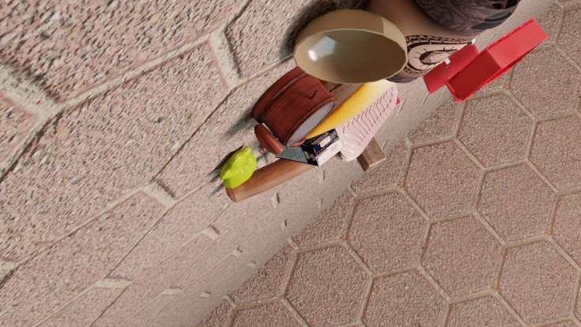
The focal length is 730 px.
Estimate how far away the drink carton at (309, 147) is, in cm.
127.6
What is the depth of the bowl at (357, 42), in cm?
96.8
